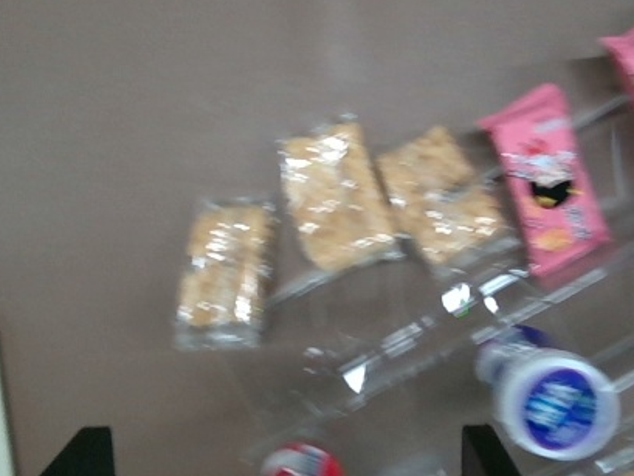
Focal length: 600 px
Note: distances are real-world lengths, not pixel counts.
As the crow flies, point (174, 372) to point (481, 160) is 12 inches.
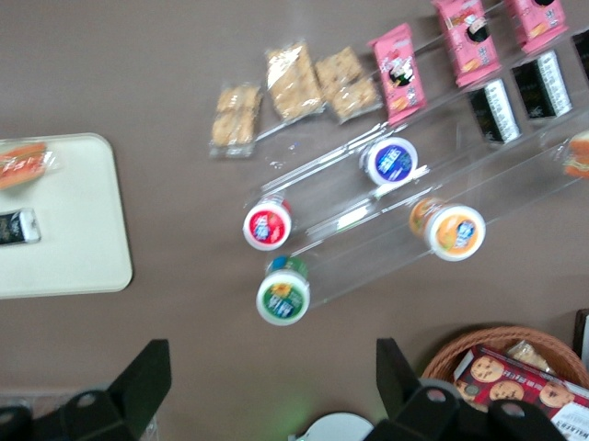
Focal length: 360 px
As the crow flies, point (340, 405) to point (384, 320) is 7 inches.
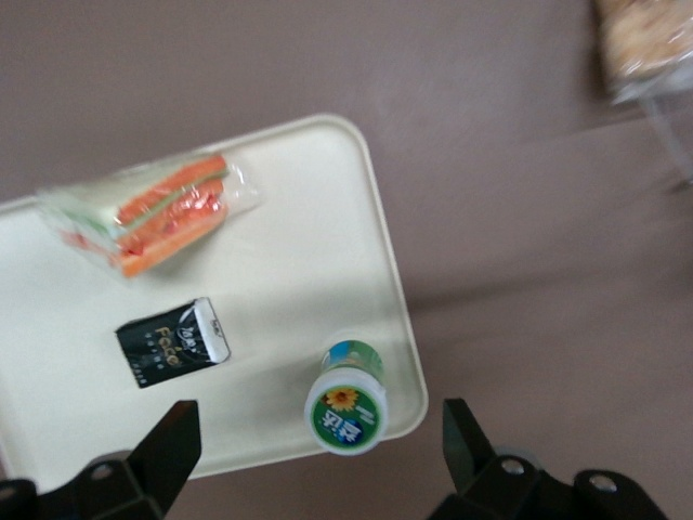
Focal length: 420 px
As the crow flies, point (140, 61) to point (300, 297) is 9 inches.
